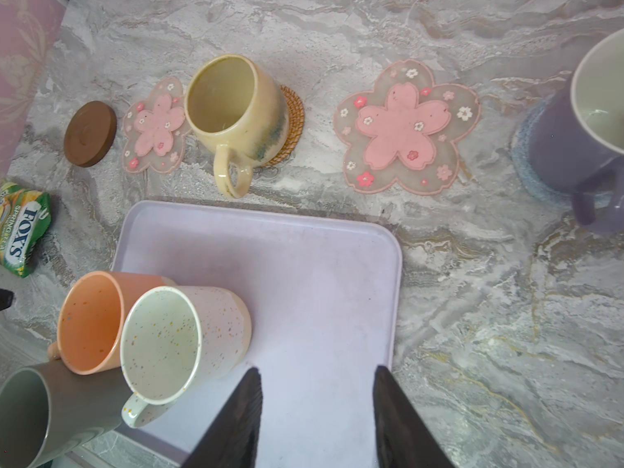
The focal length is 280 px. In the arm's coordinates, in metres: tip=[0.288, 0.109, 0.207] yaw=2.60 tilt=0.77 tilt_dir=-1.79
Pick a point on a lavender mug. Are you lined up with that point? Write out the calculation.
Lavender mug: pixel (621, 127)
Where the gripper would land, going straight down: (372, 333)
Error right in the picture ≈ 0.221 m
Error up in the picture ≈ 0.164 m
Picture right, in the arm's axes = (cos(yaw), sin(yaw)) = (cos(2.60), sin(2.60)) = (-0.857, 0.516)
Picture up, in the arm's axes = (-sin(yaw), cos(yaw)) = (-0.516, -0.857)
Move = error right × picture right + error up × picture up = 0.221 × (-0.857, 0.516) + 0.164 × (-0.516, -0.857) = (-0.274, -0.027) m
Goal = tip + move = (0.288, 0.109) + (-0.274, -0.027) = (0.014, 0.082) m
Distance to move = √((-0.274)² + (-0.027)²) = 0.275 m
Lined up (within 0.02 m)? 0.275 ≥ 0.02, so no
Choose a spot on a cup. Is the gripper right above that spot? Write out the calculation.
Cup: pixel (235, 101)
Where the gripper would land, going straight down: (372, 333)
Error right in the picture ≈ -0.139 m
Error up in the picture ≈ 0.235 m
Picture right, in the arm's axes = (cos(yaw), sin(yaw)) = (cos(2.60), sin(2.60)) = (-0.857, 0.516)
Picture up, in the arm's axes = (-sin(yaw), cos(yaw)) = (-0.516, -0.857)
Move = error right × picture right + error up × picture up = -0.139 × (-0.857, 0.516) + 0.235 × (-0.516, -0.857) = (-0.002, -0.273) m
Goal = tip + move = (0.288, 0.109) + (-0.002, -0.273) = (0.286, -0.164) m
Distance to move = √((-0.002)² + (-0.273)²) = 0.273 m
Lined up (within 0.02 m)? 0.273 ≥ 0.02, so no
